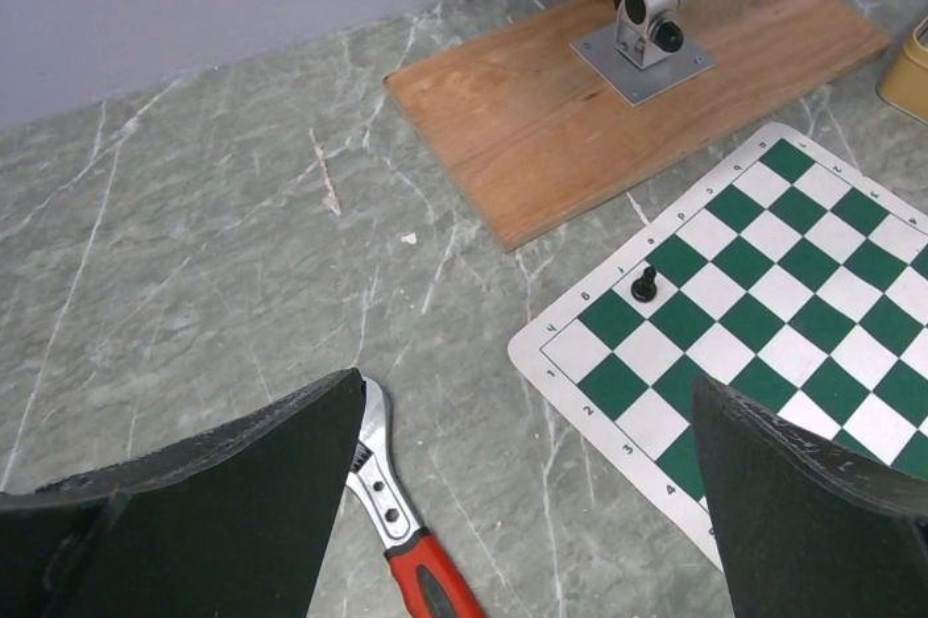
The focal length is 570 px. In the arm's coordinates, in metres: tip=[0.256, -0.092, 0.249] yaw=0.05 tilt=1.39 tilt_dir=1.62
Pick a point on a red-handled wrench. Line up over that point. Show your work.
Red-handled wrench: at (400, 527)
Where the gripper would land: (536, 529)
Error right in the image ≈ -0.084 m
Error up in the image ≈ -0.002 m
Image right, in the arm's axes = (cos(yaw), sin(yaw)) = (cos(0.05), sin(0.05)) = (0.999, 0.050)
Image up, in the arm's axes = (-sin(yaw), cos(yaw)) = (-0.050, 0.999)
Move = error right × image right + error up × image up = -0.084 × (0.999, 0.050) + (-0.002) × (-0.050, 0.999) = (-0.084, -0.006) m
Target = tip + move = (0.256, -0.092) + (-0.084, -0.006) = (0.172, -0.098) m
Length of the move = √((-0.084)² + (-0.006)²) = 0.084 m
Lined up before the move (within 0.02 m)? 0.084 ≥ 0.02, so no
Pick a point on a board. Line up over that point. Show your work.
Board: at (808, 303)
Where the gripper would land: (536, 529)
Error right in the image ≈ 0.203 m
Error up in the image ≈ 0.162 m
Image right, in the arm's axes = (cos(yaw), sin(yaw)) = (cos(0.05), sin(0.05)) = (0.999, 0.050)
Image up, in the arm's axes = (-sin(yaw), cos(yaw)) = (-0.050, 0.999)
Move = error right × image right + error up × image up = 0.203 × (0.999, 0.050) + 0.162 × (-0.050, 0.999) = (0.195, 0.172) m
Target = tip + move = (0.256, -0.092) + (0.195, 0.172) = (0.451, 0.080) m
Length of the move = √(0.195² + 0.172²) = 0.260 m
Lined up before the move (within 0.02 m)? 0.260 ≥ 0.02, so no
